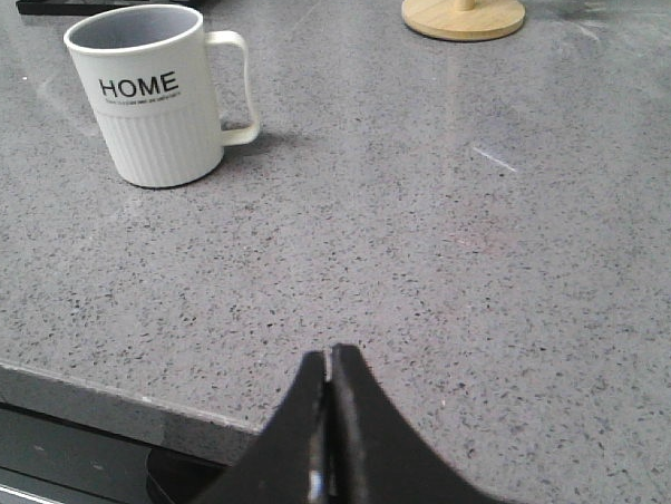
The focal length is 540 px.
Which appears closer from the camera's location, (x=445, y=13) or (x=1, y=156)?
(x=1, y=156)

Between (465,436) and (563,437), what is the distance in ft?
0.12

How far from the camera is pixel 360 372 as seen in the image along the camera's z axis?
0.332 ft

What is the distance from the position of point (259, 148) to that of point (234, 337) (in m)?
0.17

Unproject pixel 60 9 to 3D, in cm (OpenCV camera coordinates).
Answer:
(-32.3, -28.5, 64.2)

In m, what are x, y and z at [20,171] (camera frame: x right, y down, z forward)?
(-0.220, -0.057, 0.384)

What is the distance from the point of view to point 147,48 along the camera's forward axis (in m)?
0.29

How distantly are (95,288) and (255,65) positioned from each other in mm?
294

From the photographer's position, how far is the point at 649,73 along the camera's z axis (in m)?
0.45

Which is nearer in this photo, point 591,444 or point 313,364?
point 313,364

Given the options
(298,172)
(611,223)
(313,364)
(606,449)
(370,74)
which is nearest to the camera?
(313,364)

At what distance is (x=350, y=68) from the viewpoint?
1.604 ft

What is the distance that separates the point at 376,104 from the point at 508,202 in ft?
0.51

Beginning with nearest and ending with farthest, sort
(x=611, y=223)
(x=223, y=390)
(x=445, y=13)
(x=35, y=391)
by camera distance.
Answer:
(x=223, y=390) → (x=35, y=391) → (x=611, y=223) → (x=445, y=13)

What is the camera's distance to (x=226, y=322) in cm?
26.9

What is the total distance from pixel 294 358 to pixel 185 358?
0.05m

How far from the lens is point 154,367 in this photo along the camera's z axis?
9.84 inches

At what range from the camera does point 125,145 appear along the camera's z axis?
33.5cm

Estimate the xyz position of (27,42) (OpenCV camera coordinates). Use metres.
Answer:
(-0.331, -0.225, 0.587)

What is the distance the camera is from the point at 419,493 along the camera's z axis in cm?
6.6

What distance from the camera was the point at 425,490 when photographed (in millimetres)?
66

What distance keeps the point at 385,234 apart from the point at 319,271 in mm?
47

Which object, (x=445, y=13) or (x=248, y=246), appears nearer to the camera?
(x=248, y=246)
